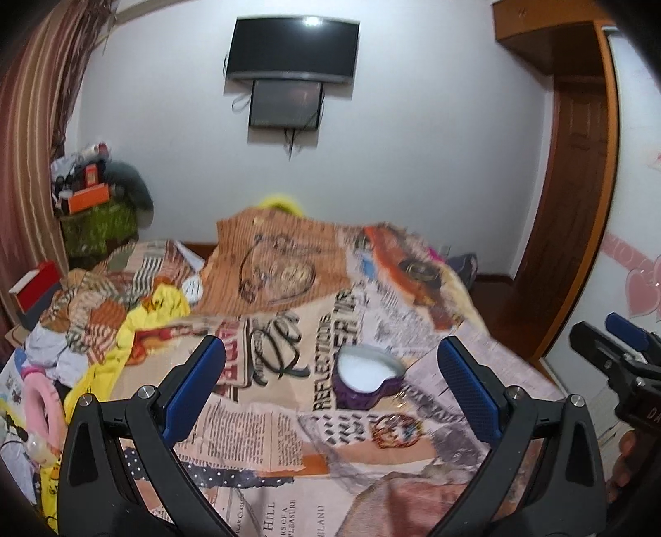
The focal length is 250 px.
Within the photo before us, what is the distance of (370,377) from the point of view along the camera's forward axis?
30.3 centimetres

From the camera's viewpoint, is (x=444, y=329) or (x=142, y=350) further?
(x=444, y=329)

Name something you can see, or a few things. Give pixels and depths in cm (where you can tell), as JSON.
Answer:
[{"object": "pink ring toy", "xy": [37, 409]}, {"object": "cluttered stand", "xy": [99, 223]}, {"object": "newspaper-print bedspread", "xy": [265, 430], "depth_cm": 23.3}, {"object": "beaded bracelet", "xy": [395, 431]}, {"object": "purple heart-shaped box", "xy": [367, 380], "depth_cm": 29.5}, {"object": "red box", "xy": [35, 289]}]

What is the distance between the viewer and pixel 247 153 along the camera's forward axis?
1.341 metres

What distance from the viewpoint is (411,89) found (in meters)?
1.243

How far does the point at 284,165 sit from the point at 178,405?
1.506m

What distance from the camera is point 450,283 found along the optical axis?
780 mm

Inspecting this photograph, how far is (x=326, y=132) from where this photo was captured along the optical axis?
4.407 ft

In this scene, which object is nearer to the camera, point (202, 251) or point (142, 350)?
point (142, 350)

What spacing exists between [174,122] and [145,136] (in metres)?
0.241

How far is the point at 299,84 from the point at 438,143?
3.088 ft

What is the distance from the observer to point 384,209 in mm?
1600

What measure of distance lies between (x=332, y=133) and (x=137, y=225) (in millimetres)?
1476

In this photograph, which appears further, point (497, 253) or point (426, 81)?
point (497, 253)

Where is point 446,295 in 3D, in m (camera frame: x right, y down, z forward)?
(0.362, 0.092, 0.737)

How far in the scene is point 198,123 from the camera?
3.944 feet

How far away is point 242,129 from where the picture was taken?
127.0 centimetres

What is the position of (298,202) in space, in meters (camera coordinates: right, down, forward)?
(-0.197, -0.391, 1.522)
